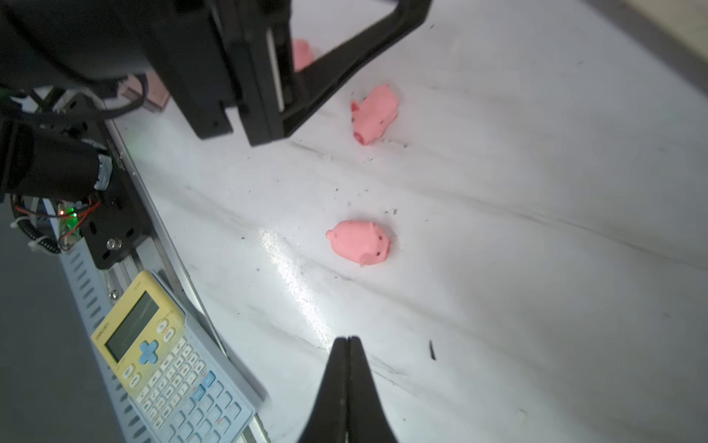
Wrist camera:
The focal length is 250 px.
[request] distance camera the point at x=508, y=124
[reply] Roughly 0.197 m.
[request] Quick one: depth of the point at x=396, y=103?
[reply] The camera is 0.196 m from the point at x=396, y=103.
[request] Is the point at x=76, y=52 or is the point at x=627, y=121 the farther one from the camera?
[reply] The point at x=627, y=121.
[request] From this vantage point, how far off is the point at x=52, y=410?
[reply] The camera is 0.252 m from the point at x=52, y=410.
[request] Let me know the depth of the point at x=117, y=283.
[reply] Close to 0.257 m.
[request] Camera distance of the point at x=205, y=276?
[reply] It's about 0.238 m away.
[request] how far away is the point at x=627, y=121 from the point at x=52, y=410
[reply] Estimated: 0.566 m.
